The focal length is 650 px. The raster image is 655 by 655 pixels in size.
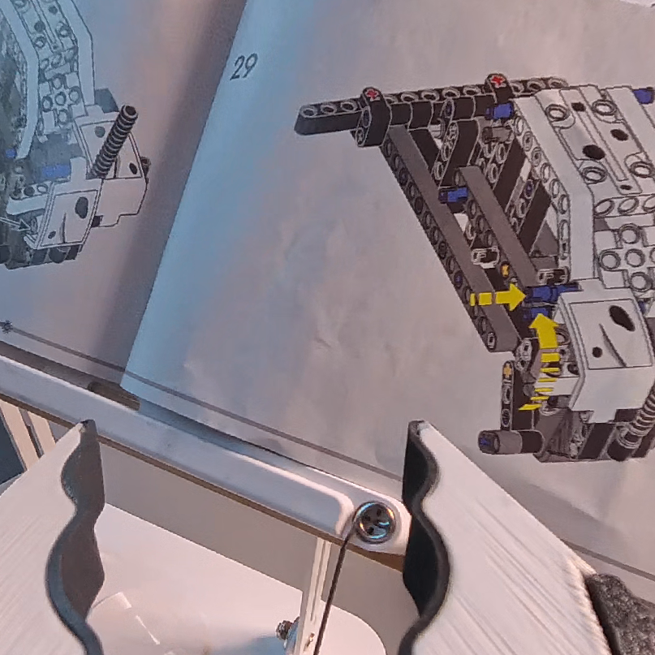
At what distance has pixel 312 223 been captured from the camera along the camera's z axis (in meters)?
0.182

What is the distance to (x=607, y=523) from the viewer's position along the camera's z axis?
0.161m

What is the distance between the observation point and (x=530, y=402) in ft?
0.553

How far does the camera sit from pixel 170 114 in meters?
0.207

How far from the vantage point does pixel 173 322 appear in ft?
0.611

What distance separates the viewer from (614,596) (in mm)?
86

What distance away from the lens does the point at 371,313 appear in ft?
0.578

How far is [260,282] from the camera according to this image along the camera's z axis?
0.182m

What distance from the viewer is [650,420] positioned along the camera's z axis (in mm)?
164
